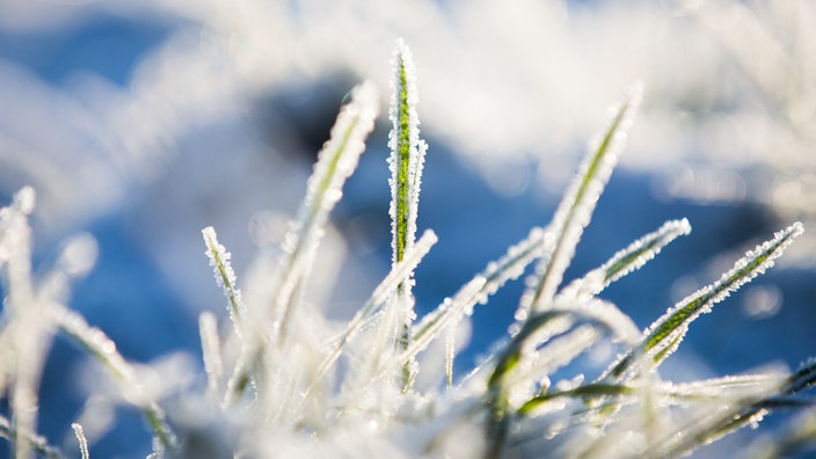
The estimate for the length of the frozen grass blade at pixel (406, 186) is 50 mm.
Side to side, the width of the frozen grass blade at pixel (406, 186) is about 4 mm.
